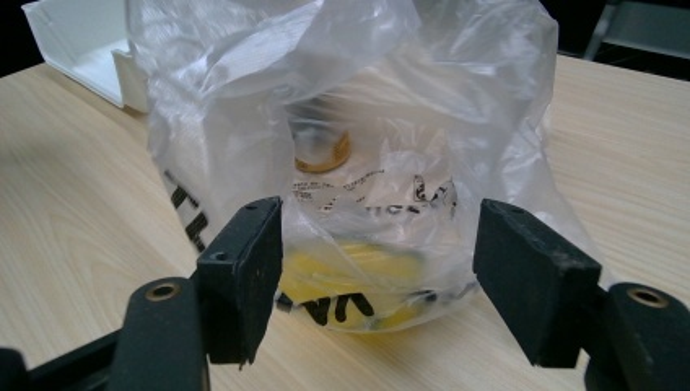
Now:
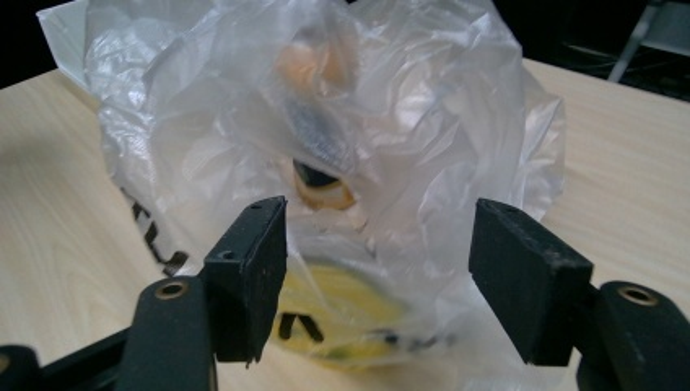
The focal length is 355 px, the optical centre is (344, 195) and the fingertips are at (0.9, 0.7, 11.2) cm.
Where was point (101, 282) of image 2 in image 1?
[102, 245]
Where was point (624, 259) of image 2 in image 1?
[609, 204]
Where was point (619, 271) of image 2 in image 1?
[605, 213]
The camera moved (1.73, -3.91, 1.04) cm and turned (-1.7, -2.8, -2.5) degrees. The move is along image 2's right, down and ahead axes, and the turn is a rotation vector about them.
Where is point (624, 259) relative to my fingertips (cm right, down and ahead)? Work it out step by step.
In image 1: (609, 204)
Lens distortion: small
Without the rotation = (609, 204) rotated by (1.7, 2.8, 2.5) degrees = (636, 206)
Disparity in y = 206 - 259 = -53 px
Pixels from centre = 206 - 195 = 11 px
Depth = (focal length · move down - pixels from centre · move ahead) / disparity = (355 · (-3.91) - 11 · 1.04) / (-53) = (-1388.05 - 11.44) / (-53) = -1399.49 / (-53) = 26.4 cm
Right of the camera ≈ 21.0 cm
Down from the camera ≈ 4.8 cm
From the fingertips = (right, down, depth) - fingertips = (21.0, 4.8, 26.4) - (0.9, 0.7, 11.2) = (20.1, 4.1, 15.2) cm
If I closed now, would that point be between the fingertips? no
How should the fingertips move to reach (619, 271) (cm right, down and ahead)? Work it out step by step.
In image 1: (605, 213)
Lens distortion: small
Without the rotation = (605, 213) rotated by (1.7, 2.8, 2.5) degrees = (631, 215)
Disparity in y = 215 - 271 = -56 px
Pixels from centre = 215 - 195 = 20 px
Depth = (focal length · move down - pixels from centre · move ahead) / disparity = (355 · (-3.91) - 20 · 1.04) / (-56) = (-1388.05 - 20.8) / (-56) = -1408.85 / (-56) = 25.2 cm
Right of the camera ≈ 19.7 cm
Down from the camera ≈ 5.4 cm
From the fingertips = (right, down, depth) - fingertips = (19.7, 5.4, 25.2) - (0.9, 0.7, 11.2) = (18.8, 4.7, 14.0) cm
If I closed now, would that point be between the fingertips? no
